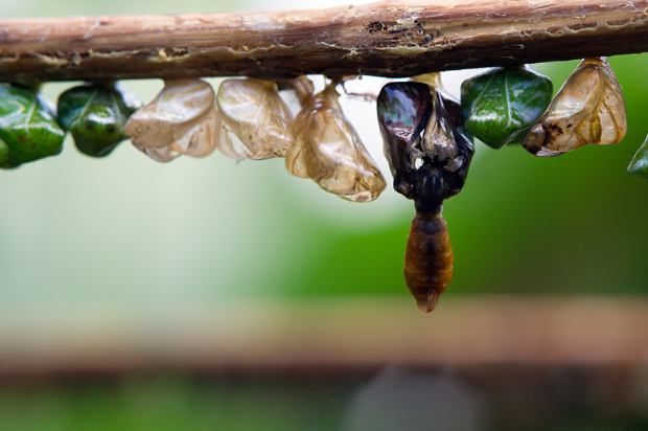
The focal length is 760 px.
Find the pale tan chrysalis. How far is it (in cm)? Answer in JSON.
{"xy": [332, 151], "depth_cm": 18.0}
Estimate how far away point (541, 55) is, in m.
0.16
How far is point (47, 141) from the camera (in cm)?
18.6
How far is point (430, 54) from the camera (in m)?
0.17
